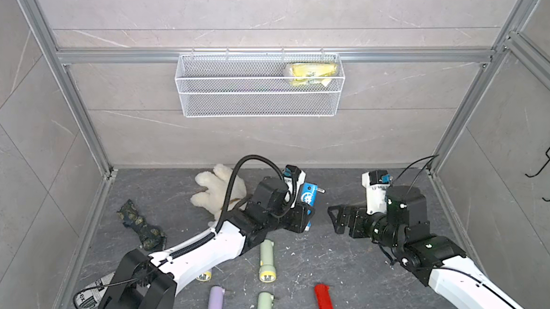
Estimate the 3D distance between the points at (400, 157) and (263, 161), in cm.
71.9
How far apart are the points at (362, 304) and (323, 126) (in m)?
0.567
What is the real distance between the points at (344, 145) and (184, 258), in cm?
83.7
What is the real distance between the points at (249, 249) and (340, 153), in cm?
68.9
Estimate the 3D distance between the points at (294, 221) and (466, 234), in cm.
68.9
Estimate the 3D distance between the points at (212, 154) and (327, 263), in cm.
55.9
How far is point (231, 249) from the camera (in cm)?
62.9
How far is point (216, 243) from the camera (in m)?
0.585
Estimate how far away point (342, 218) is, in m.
0.728
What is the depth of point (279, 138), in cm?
118.5
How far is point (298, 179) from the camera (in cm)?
78.6
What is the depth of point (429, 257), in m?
0.564
